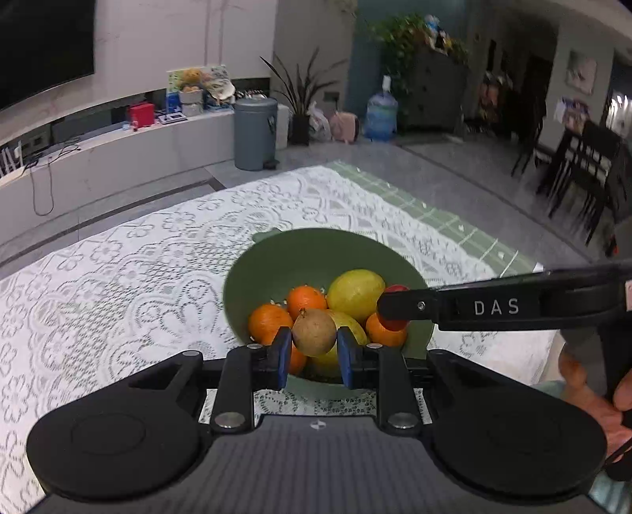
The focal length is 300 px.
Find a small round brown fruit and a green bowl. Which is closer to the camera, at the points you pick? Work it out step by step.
Small round brown fruit: at (315, 329), depth ≈ 14.0 cm
Green bowl: at (284, 261), depth ≈ 33.4 cm
Comparison: 14.0 < 33.4
Closer: small round brown fruit
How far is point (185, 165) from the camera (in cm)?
155.1
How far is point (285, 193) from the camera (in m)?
0.573
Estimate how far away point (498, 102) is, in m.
3.697
